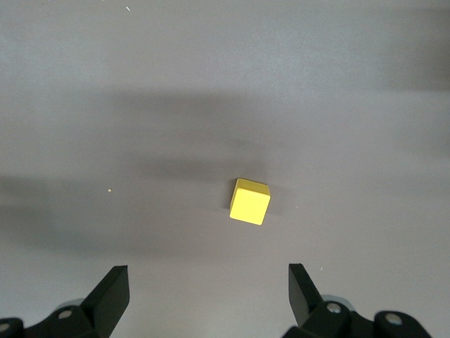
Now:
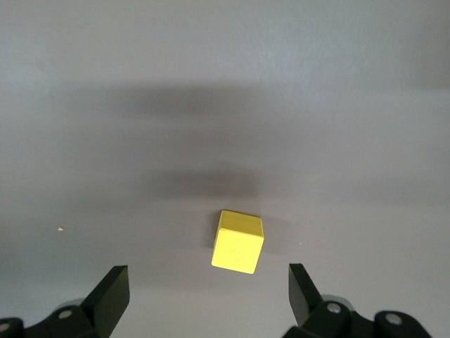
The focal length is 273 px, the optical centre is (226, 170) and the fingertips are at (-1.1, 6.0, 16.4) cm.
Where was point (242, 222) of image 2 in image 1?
[253, 186]
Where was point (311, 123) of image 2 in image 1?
[308, 113]
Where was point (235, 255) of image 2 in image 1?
[247, 210]
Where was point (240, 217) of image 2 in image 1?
[251, 183]
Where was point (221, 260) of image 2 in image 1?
[236, 213]
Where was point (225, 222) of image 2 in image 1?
[240, 184]
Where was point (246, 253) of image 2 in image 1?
[256, 208]
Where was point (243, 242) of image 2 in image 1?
[254, 199]
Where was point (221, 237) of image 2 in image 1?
[237, 195]
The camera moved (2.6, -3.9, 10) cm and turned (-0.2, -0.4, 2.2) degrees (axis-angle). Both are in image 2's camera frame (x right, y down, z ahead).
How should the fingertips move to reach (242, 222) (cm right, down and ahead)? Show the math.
Match in image 1: (253, 186)
Lens distortion: small
With the camera's turn undone = (253, 186) rotated by (0.2, 0.4, -2.2) degrees = (255, 184)
Disparity in y = 184 − 222 = -38 px
Pixels from centre = 184 − 170 = 14 px
Depth = (focal length × move down − pixels from centre × move ahead) / disparity = (273 × (-3.9) − 14 × 10) / (-38) = (-1064.7 − 140) / (-38) = -1204.7 / (-38) = 31.7 cm
Right of the camera = (x − centre x) × depth / focal length = (242 − 226) × 31.7 / 273 = 1.9 cm
Down from the camera = (y − centre y) × depth / focal length = (222 − 170) × 31.7 / 273 = 6.0 cm
From the fingertips = (right, down, depth) − fingertips = (1.9, 6.0, 31.7) − (-1.1, 6.0, 16.4) = (3.0, 0.0, 15.3) cm
Is that point where the fingertips would close? no
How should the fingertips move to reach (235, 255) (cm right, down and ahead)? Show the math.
Match in image 1: (247, 210)
Lens distortion: small
With the camera's turn undone = (247, 210) rotated by (0.2, 0.4, -2.2) degrees = (250, 208)
Disparity in y = 208 − 255 = -47 px
Pixels from centre = 208 − 170 = 38 px
Depth = (focal length × move down − pixels from centre × move ahead) / disparity = (273 × (-3.9) − 38 × 10) / (-47) = (-1064.7 − 380) / (-47) = -1444.7 / (-47) = 30.7 cm
Right of the camera = (x − centre x) × depth / focal length = (235 − 226) × 30.7 / 273 = 1.0 cm
Down from the camera = (y − centre y) × depth / focal length = (255 − 170) × 30.7 / 273 = 9.6 cm
From the fingertips = (right, down, depth) − fingertips = (1.0, 9.6, 30.7) − (-1.1, 6.0, 16.4) = (2.1, 3.6, 14.3) cm
Is that point where the fingertips would close? no
